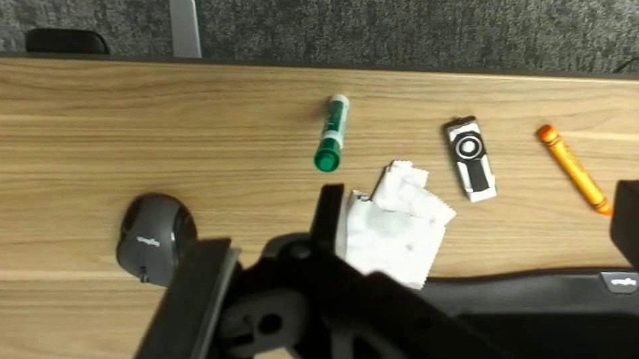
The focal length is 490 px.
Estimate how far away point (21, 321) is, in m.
0.528
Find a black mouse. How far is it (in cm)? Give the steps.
Pixel: (159, 228)
Endpoints: (131, 272), (177, 199)
Size in pixels = sqrt((177 - 131)^2 + (272 - 199)^2) = 86 px
Real size ≈ 8.0 cm
Depth = focal length * real size / size in pixels = 490 * 8.0 / 86 = 45.6 cm
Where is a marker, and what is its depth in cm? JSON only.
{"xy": [549, 136], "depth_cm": 43.5}
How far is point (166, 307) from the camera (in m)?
0.097
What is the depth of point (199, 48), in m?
1.103
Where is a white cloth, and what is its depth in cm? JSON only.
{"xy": [397, 222], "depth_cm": 48.1}
